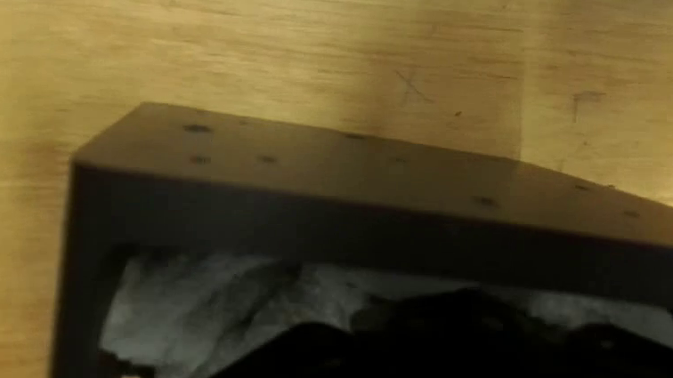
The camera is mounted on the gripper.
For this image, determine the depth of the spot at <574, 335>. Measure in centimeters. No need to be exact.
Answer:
about 13 centimeters
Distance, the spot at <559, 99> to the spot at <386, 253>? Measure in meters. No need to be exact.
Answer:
about 0.16 meters
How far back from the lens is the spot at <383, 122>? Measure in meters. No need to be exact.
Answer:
about 0.23 meters
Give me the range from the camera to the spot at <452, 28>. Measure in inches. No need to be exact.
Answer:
about 9 inches
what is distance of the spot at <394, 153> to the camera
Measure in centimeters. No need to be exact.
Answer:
about 19 centimeters
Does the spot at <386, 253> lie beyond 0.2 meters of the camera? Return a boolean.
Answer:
false
